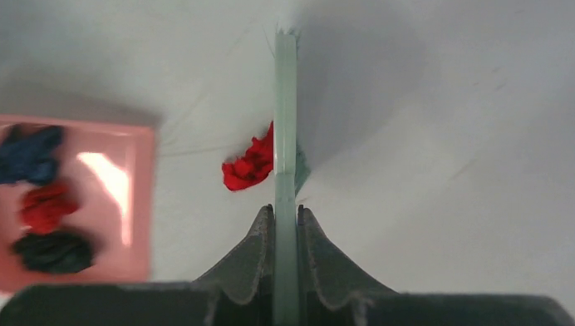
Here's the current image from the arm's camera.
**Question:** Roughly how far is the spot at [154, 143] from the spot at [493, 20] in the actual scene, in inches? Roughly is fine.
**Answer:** 10 in

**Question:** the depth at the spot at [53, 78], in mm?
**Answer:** 248 mm

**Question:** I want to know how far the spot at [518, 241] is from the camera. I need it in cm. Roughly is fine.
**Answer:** 33 cm

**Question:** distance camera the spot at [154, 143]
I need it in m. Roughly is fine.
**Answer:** 0.27 m

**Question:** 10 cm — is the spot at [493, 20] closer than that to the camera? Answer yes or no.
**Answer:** no

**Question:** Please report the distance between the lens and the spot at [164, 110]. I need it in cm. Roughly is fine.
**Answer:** 26 cm

